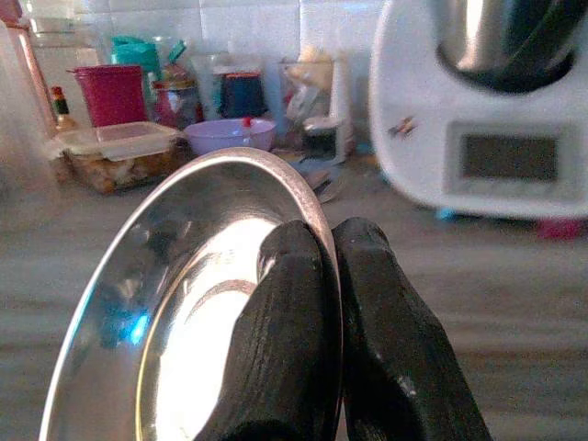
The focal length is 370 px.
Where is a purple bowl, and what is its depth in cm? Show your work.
Pixel: (230, 136)
Opposite edges: (188, 138), (275, 132)
Span in pixels = √((275 − 188)² + (138 − 132)²) = 87 px
Physical span ≈ 12.9 cm
Depth = focal length × physical span ÷ span in pixels = 370 × 12.9 ÷ 87 = 54.9 cm
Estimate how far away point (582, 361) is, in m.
0.212
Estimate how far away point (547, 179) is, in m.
0.353
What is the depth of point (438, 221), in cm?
37.4
